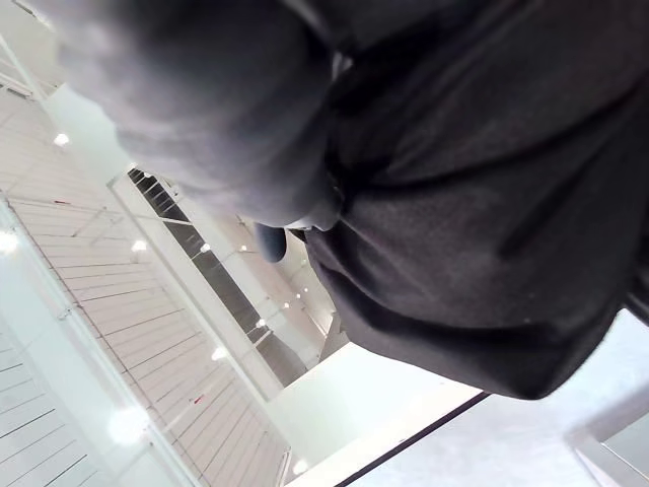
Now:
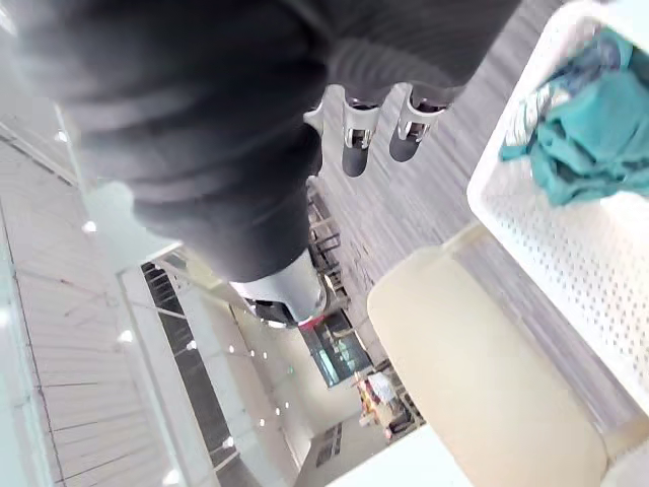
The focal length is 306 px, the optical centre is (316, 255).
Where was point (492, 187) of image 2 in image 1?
out of view
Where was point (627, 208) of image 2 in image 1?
out of view
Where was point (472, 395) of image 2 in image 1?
hidden
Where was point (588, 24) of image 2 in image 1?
out of view
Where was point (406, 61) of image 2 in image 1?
moved
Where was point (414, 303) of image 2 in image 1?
hidden
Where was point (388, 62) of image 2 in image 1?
moved
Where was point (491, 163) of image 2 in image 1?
out of view
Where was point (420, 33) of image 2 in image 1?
moved
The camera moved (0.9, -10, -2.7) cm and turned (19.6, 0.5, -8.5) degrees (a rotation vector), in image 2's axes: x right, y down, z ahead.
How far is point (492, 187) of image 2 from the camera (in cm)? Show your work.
Match in image 1: out of view, so can't triangulate
Estimated depth ≈ 39.2 cm
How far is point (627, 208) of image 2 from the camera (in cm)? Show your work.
Match in image 1: out of view, so can't triangulate
Estimated depth ≈ 35.4 cm
